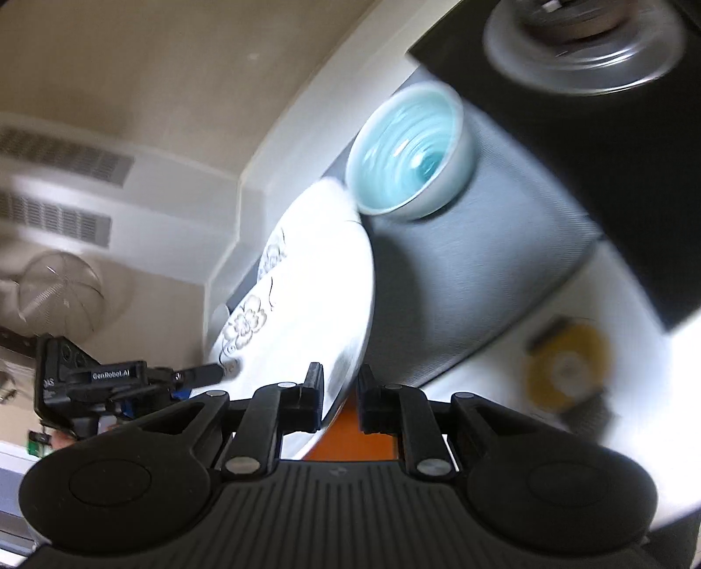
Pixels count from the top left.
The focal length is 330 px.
Which object lies further away from the lens, the spot at (384, 338) or the spot at (140, 179)? Return JSON.
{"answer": "spot at (140, 179)"}
is there a turquoise bowl here
Return JSON.
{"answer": true}
